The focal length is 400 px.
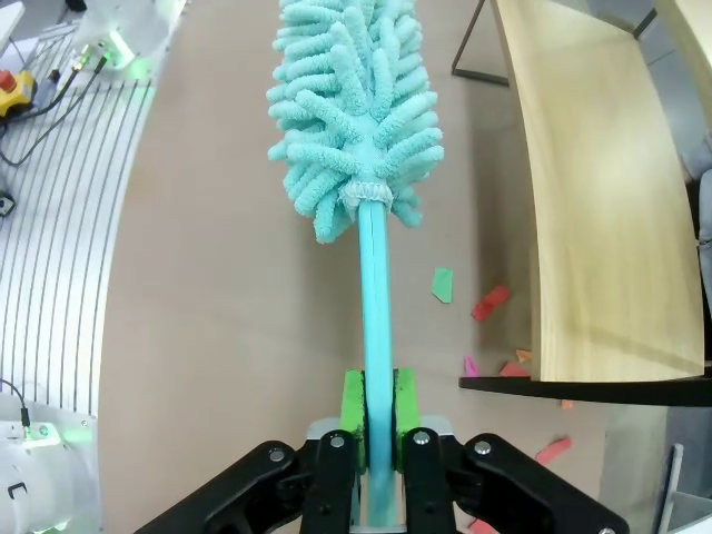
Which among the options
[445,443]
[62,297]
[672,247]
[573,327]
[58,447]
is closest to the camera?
[445,443]

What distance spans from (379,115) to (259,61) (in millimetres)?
425

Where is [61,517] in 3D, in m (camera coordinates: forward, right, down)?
(0.392, -0.425, 0.352)

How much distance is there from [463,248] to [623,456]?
1.39 meters

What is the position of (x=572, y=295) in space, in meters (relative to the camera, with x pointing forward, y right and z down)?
(0.266, 0.161, 0.014)

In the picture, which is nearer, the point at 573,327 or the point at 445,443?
the point at 445,443

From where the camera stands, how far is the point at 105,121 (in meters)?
0.59

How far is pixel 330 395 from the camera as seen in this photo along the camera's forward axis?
39.6cm

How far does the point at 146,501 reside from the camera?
0.36m

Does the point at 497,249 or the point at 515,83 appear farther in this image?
the point at 497,249

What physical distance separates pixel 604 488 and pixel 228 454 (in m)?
1.47

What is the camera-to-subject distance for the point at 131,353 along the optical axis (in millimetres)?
390

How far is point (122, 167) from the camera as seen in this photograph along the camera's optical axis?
1.879 feet

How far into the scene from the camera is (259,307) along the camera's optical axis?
0.41 metres

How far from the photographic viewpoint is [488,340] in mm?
415

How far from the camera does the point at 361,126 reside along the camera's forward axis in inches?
5.48

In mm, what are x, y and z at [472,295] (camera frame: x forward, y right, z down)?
(425, 129, 21)

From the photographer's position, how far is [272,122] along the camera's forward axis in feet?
1.49

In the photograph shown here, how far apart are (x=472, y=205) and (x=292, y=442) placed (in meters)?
0.33

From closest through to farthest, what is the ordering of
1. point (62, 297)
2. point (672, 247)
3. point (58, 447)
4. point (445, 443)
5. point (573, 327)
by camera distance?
point (445, 443) < point (573, 327) < point (672, 247) < point (58, 447) < point (62, 297)

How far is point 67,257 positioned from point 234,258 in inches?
14.10

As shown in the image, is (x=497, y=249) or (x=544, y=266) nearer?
(x=544, y=266)

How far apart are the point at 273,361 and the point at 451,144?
326 mm
